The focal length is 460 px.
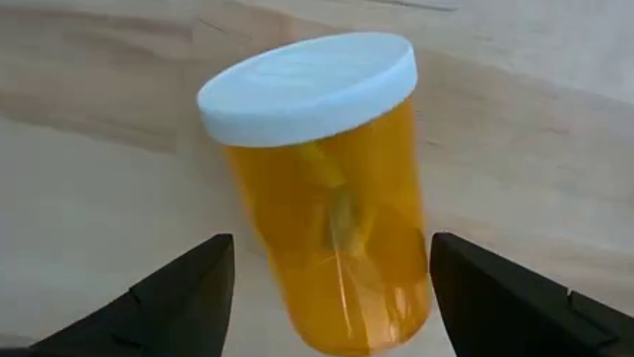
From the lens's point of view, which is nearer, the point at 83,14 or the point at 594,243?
the point at 83,14

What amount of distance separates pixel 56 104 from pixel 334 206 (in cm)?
8.6

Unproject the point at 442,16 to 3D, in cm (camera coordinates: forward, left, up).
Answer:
(11.7, -3.2, 4.1)

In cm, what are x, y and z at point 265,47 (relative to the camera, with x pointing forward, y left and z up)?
(11.9, 1.4, 3.4)

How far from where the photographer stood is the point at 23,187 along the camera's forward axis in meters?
0.137

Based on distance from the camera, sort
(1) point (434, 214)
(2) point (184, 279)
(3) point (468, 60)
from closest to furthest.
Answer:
(2) point (184, 279) < (3) point (468, 60) < (1) point (434, 214)

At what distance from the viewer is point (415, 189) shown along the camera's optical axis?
0.113 metres

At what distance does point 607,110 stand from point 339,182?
85 mm

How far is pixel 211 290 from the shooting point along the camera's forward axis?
0.276 feet

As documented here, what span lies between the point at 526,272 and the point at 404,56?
1.90 inches

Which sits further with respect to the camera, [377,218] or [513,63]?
[513,63]

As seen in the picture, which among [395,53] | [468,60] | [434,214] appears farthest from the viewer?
[434,214]

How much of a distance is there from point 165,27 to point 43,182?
0.208ft

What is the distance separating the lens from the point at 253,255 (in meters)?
0.149

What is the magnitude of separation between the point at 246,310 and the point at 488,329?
9.5 centimetres

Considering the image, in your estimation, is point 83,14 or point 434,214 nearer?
point 83,14

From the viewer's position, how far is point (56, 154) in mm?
132

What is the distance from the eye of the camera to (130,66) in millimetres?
121

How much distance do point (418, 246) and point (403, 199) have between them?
15 millimetres

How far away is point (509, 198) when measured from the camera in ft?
0.464

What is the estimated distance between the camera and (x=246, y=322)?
0.162m

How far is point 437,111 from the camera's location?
0.128 metres

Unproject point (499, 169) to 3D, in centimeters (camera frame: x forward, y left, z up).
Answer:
(13.7, -5.3, 0.3)
